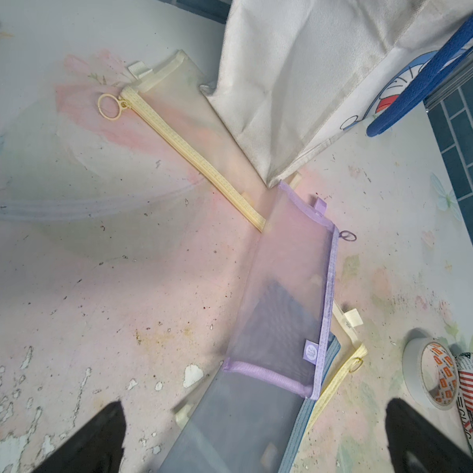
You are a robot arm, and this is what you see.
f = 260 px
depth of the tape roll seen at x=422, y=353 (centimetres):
41.6
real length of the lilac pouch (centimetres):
24.7
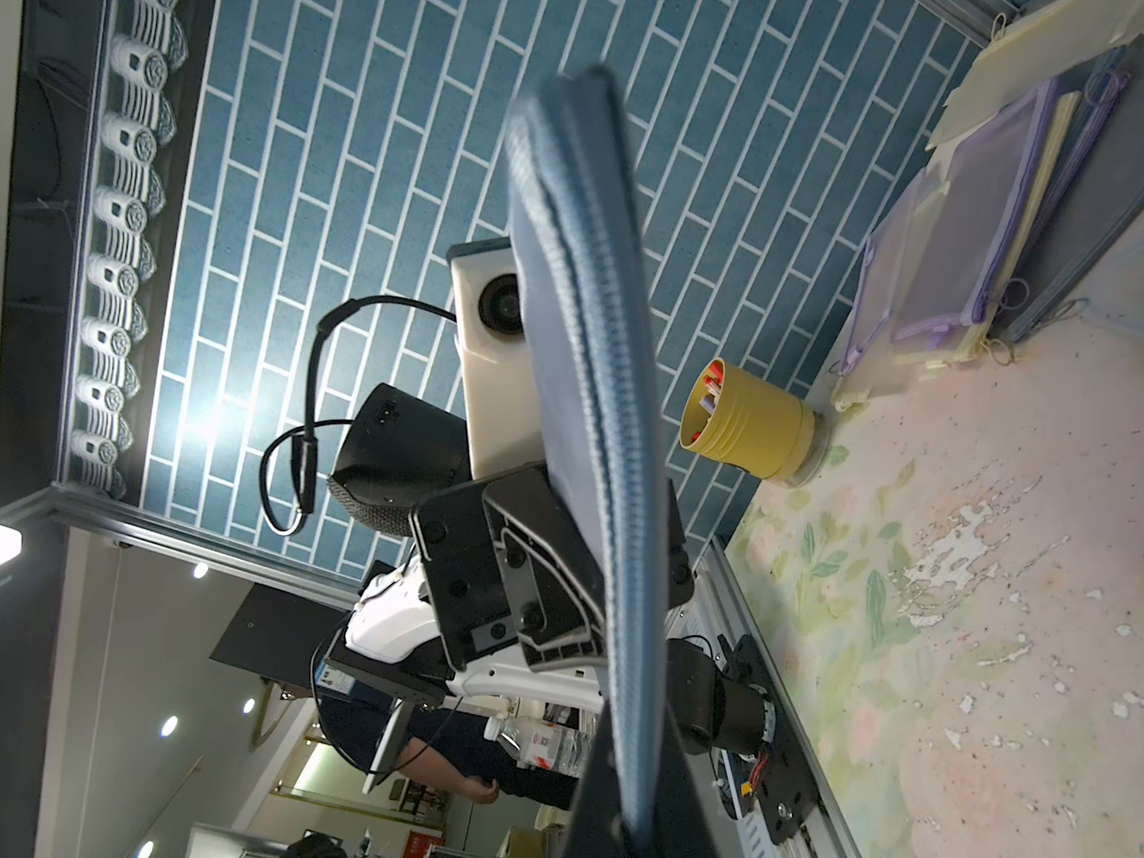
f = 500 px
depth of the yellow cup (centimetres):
59.0
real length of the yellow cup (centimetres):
17.9
